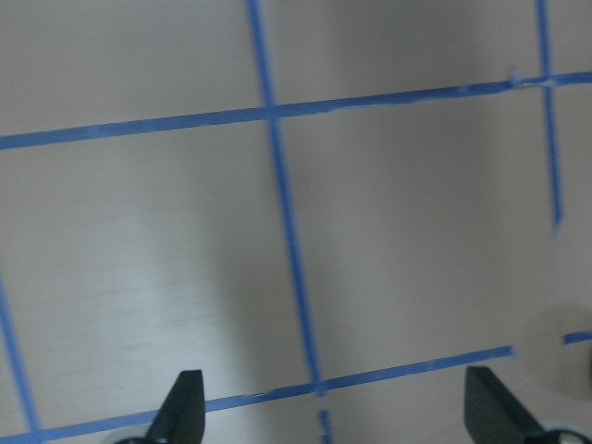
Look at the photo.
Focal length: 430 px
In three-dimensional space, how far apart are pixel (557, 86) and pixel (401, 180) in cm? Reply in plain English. They're about 16.3 centimetres apart.
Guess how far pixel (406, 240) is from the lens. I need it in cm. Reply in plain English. 37.6 centimetres or so.
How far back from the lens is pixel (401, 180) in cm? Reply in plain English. Close to 36.9 centimetres.
